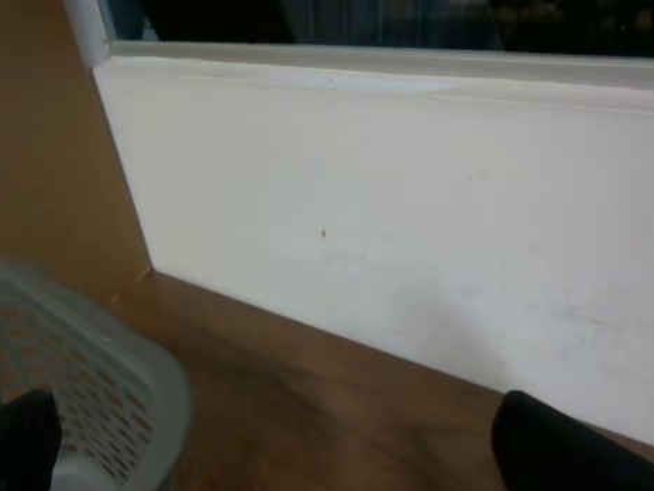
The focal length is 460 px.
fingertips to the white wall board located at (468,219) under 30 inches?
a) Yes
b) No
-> a
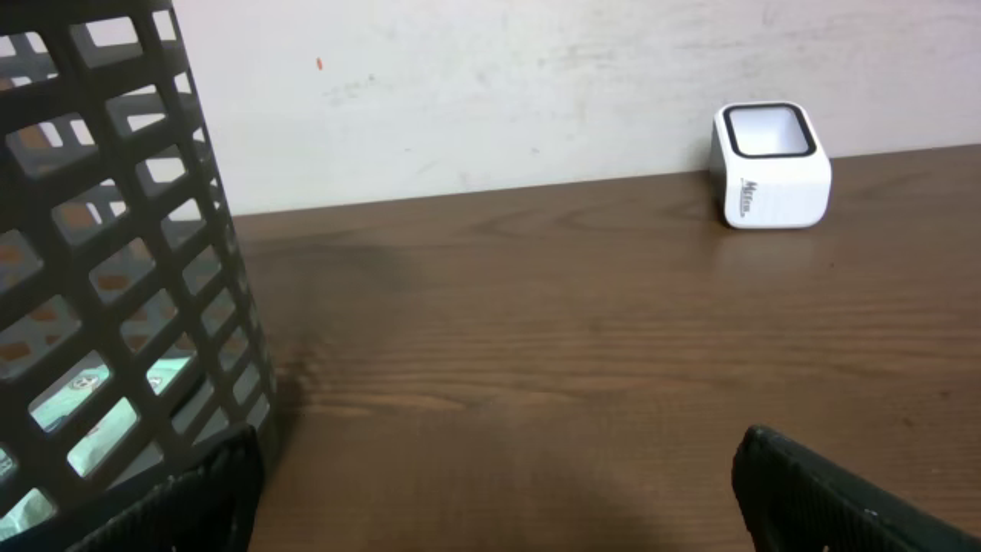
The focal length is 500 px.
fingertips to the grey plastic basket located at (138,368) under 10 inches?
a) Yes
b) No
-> a
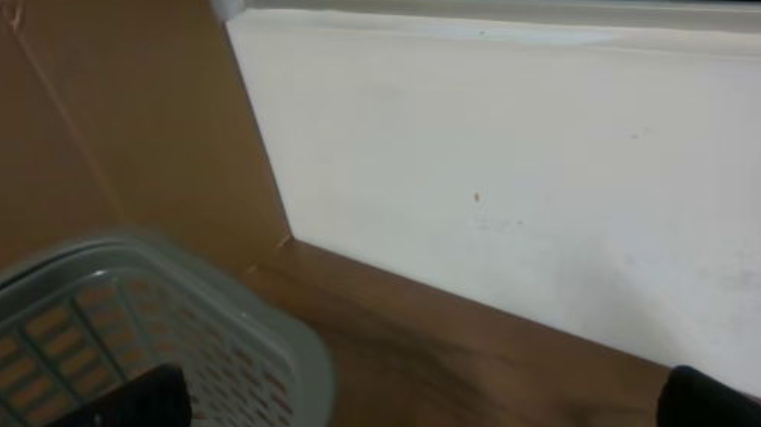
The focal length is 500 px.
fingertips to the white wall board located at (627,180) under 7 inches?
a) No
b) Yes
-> a
